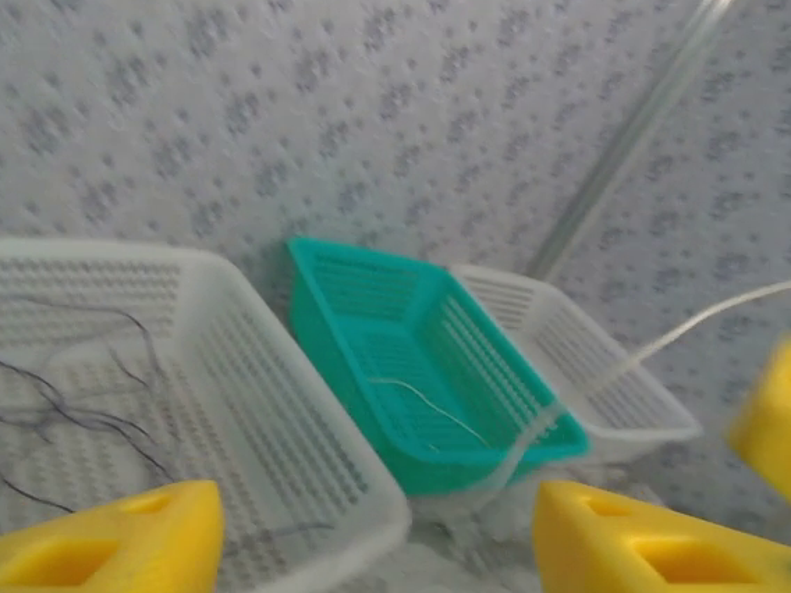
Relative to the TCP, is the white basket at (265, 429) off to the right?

No

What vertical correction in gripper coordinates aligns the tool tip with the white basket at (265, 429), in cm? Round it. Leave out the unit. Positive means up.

-23

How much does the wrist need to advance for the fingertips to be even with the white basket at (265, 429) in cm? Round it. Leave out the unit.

32

